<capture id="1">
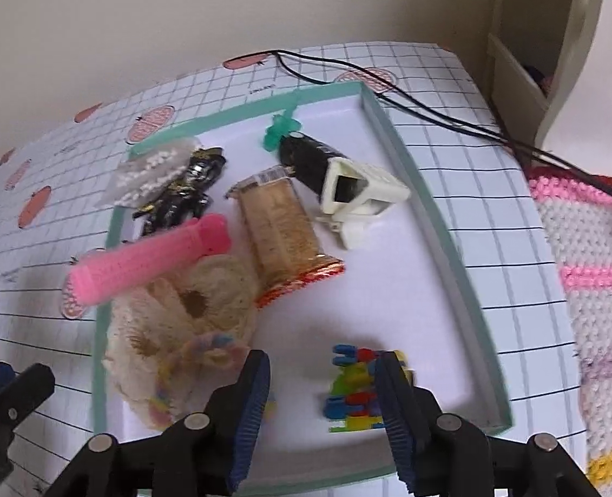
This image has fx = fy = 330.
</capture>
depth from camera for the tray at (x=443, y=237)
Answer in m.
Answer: ~0.185m
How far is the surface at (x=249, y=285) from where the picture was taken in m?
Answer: ~0.198m
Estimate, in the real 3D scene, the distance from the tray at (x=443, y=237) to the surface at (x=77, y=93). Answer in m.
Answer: ~0.659m
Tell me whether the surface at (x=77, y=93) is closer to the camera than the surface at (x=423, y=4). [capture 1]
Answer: No
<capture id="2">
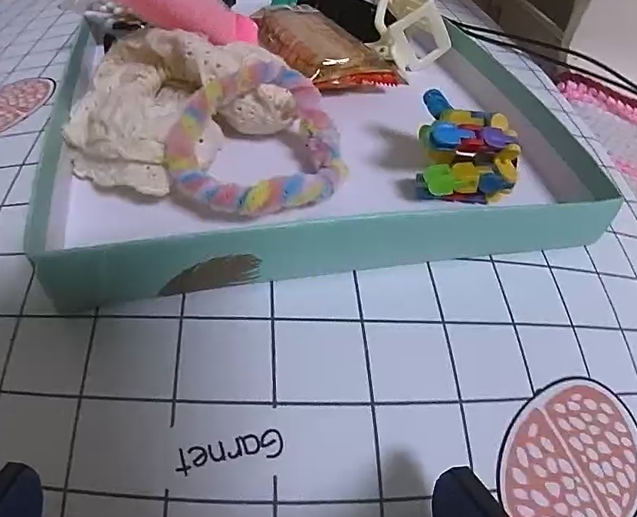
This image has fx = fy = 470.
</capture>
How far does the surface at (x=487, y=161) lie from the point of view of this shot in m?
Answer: ~0.179m
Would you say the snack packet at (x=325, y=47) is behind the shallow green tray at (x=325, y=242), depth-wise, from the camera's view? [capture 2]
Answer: Yes
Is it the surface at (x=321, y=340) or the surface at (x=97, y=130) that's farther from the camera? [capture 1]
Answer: The surface at (x=97, y=130)
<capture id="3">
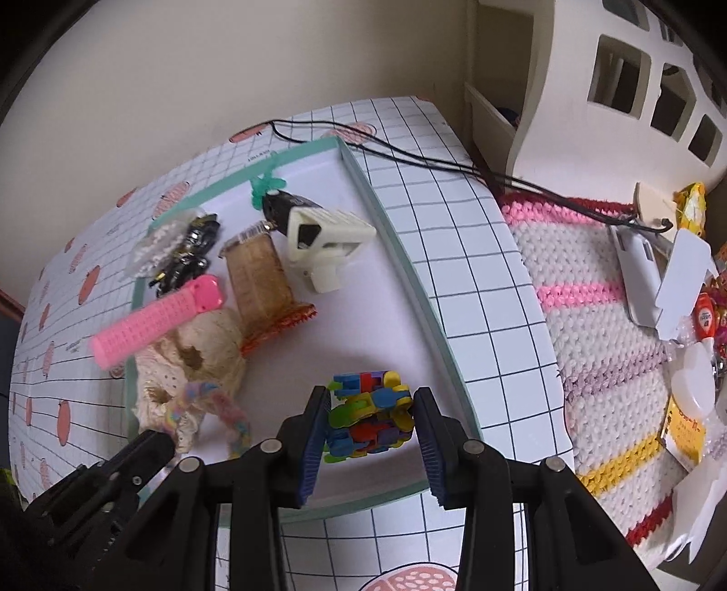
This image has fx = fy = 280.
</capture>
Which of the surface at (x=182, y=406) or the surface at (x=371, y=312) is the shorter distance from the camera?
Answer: The surface at (x=182, y=406)
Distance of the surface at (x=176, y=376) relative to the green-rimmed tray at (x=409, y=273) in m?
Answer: ~0.156m
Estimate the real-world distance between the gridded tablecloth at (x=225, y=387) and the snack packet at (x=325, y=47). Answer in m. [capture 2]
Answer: ~0.183m
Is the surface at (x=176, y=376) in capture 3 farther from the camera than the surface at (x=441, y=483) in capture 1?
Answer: Yes
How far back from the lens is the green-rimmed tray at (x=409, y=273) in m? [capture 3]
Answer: ~0.163m
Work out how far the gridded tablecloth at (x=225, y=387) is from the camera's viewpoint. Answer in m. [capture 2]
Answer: ~0.132m
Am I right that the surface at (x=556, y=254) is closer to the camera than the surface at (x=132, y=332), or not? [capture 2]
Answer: No
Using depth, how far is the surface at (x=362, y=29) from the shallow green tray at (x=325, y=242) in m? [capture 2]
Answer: ~0.189m
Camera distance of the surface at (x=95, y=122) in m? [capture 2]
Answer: ~0.169m
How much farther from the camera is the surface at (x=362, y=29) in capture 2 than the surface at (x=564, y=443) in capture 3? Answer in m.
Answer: 0.141m
